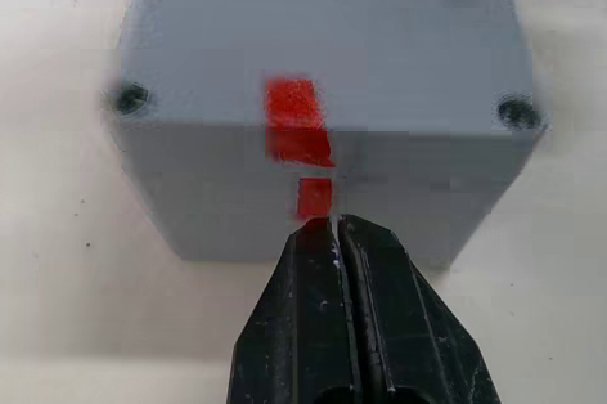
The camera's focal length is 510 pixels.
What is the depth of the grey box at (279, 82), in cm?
8.5
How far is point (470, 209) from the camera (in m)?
0.10
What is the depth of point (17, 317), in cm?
12.1
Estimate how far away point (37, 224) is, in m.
0.13
